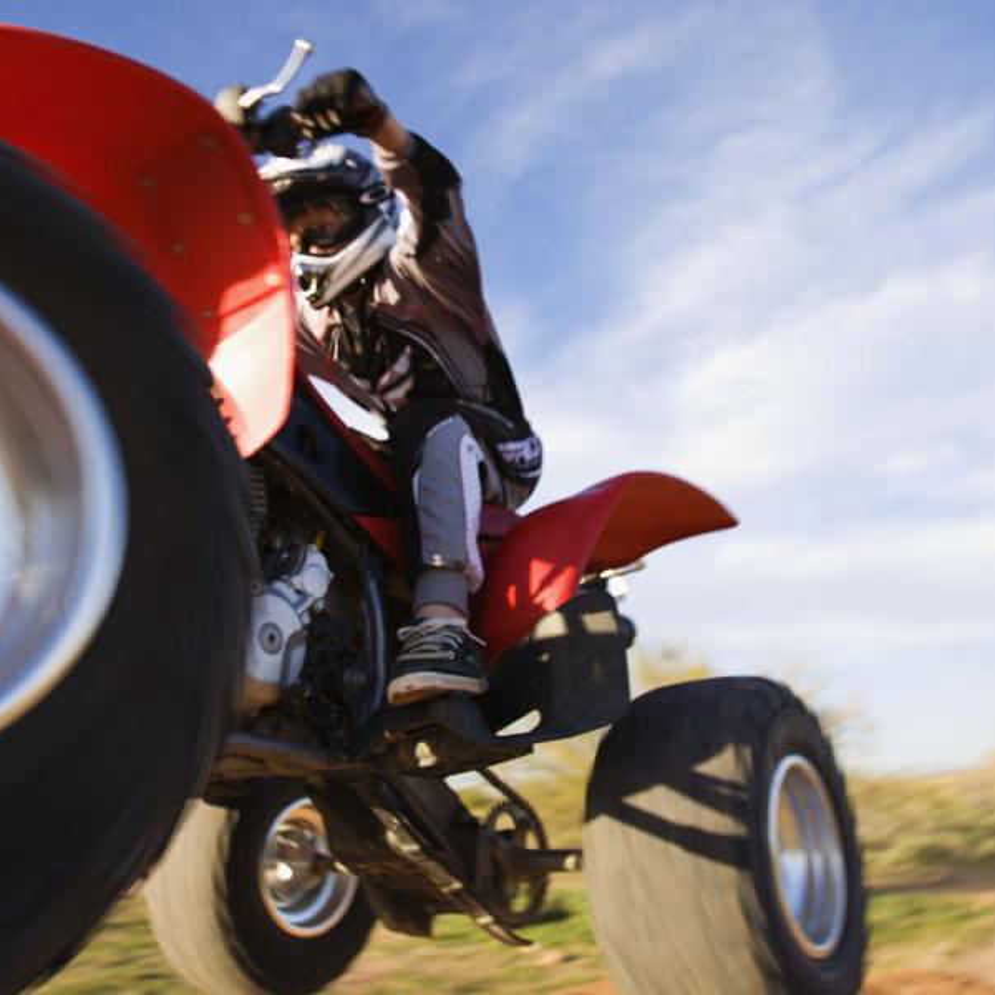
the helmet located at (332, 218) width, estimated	0.3m.
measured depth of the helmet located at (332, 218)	2.6m.
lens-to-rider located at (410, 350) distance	2.7m.
